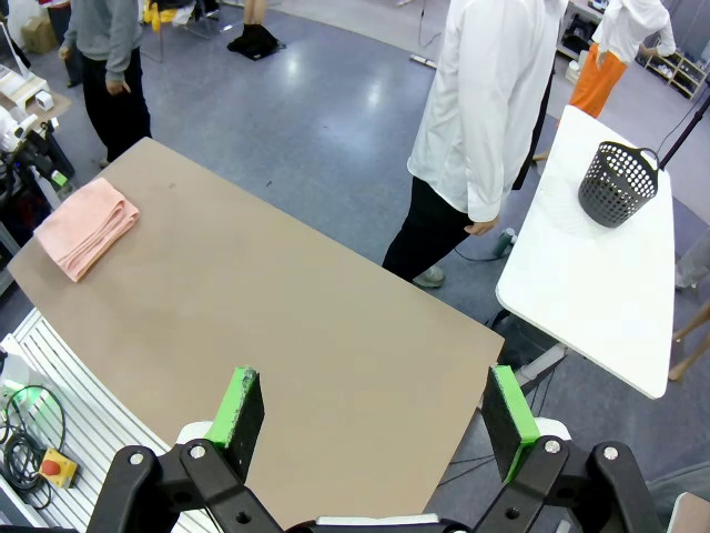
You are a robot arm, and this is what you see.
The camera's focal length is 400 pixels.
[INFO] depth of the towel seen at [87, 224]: 35 inches
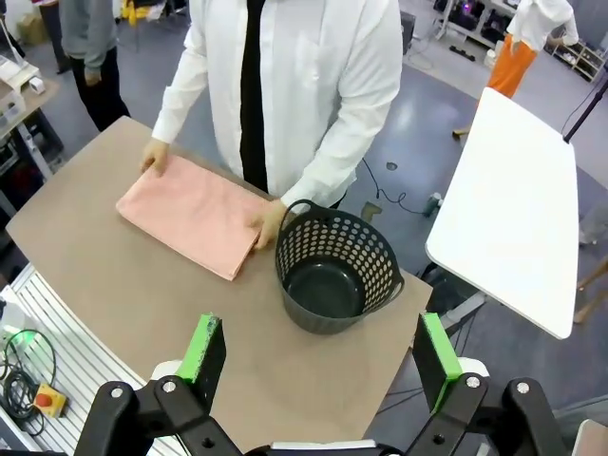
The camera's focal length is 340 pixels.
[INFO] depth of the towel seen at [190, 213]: 35 inches
